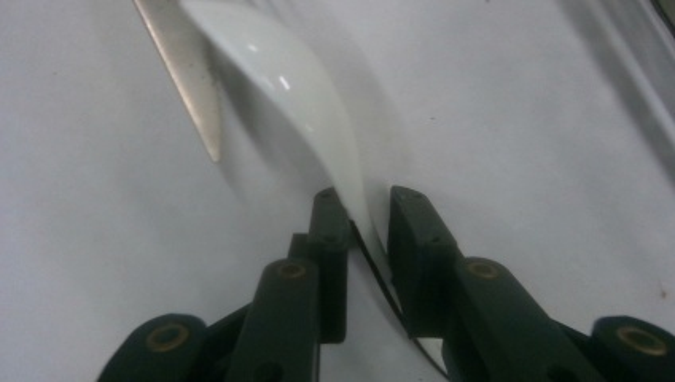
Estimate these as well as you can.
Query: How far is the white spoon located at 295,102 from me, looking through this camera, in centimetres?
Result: Close to 8.4 cm.
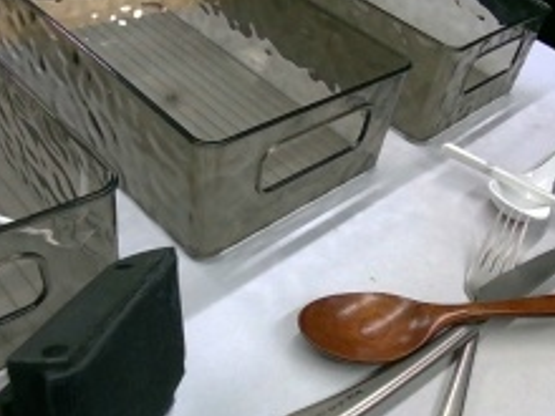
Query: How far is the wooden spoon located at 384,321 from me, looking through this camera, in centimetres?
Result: Close to 25.1 cm.
